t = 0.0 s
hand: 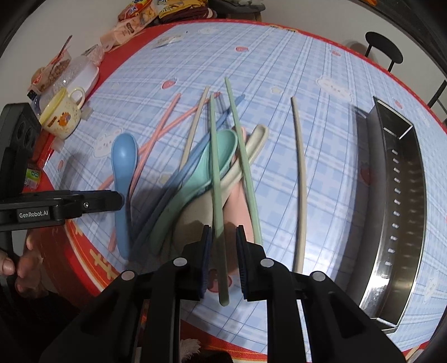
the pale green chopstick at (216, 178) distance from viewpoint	15.2 cm
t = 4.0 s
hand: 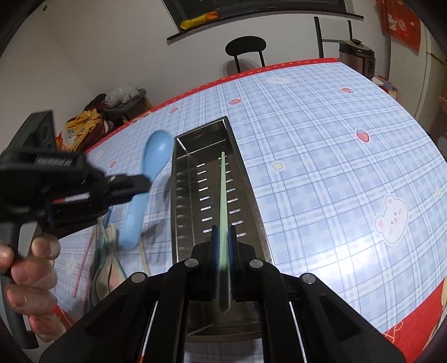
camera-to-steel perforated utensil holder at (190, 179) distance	26.2 cm
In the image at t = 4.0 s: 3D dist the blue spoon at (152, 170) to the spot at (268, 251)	14.5 cm
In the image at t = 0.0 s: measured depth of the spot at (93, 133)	23.6 cm
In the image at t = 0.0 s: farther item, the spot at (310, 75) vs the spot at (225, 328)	the spot at (310, 75)
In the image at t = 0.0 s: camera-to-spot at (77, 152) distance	23.0 cm
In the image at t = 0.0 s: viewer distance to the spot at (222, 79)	22.7 cm
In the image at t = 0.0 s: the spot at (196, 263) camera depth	8.0 cm
